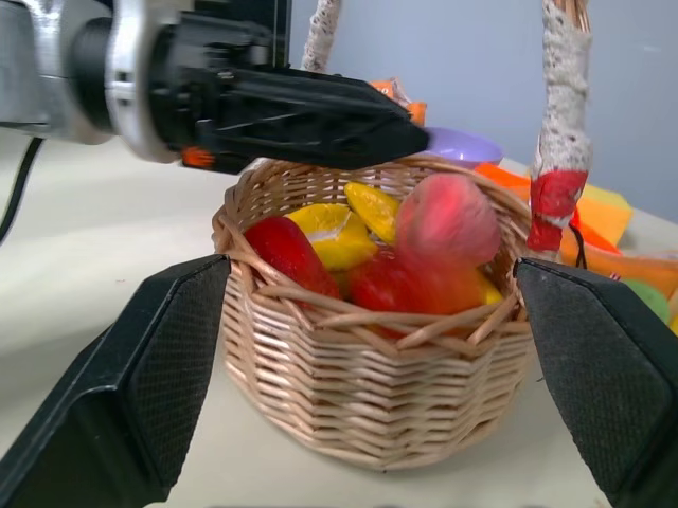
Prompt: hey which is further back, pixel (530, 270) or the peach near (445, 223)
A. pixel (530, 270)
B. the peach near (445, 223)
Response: B. the peach near (445, 223)

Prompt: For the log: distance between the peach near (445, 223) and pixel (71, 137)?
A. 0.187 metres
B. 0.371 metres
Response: A. 0.187 metres

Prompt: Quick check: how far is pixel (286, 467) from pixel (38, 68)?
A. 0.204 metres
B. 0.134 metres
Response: A. 0.204 metres

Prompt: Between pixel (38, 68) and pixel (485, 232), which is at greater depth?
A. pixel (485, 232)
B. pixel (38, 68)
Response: A. pixel (485, 232)

